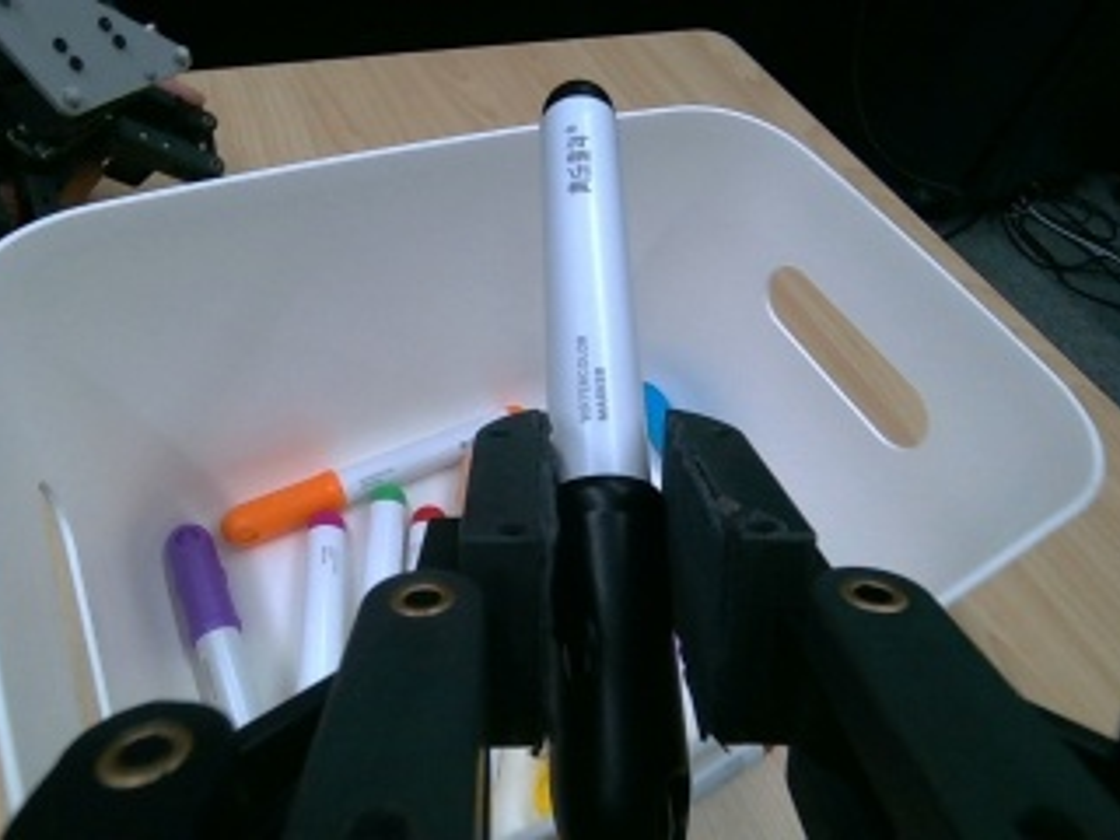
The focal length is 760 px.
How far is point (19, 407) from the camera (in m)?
0.18
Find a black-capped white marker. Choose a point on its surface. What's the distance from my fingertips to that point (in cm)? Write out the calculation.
Where the fingertips would meet: at (601, 464), depth ≈ 11.2 cm
Black-capped white marker: at (593, 330), depth ≈ 10.4 cm
Forward = object depth − fingertip depth = 10.4 − 11.2 = -0.8 cm
Right of the fingertips ≈ -0.2 cm
Down from the fingertips ≈ -1.9 cm
Straight-line distance = √(forward² + right² + down²) = √((-0.8)² + (-0.2)² + (-1.9)²) = 2.1 cm
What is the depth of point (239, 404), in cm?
26.9
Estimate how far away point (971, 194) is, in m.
1.57
